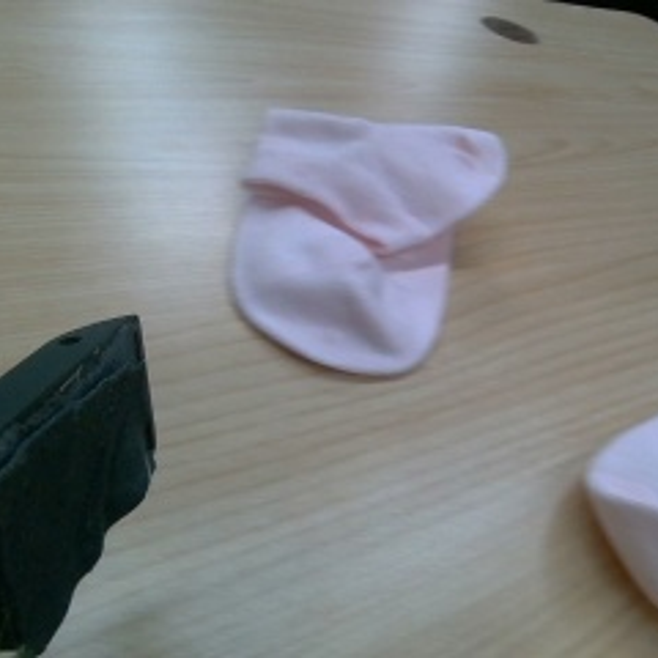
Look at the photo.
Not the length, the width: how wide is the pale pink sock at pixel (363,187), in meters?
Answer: 0.076m.
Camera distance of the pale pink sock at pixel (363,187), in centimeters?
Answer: 21.0cm.
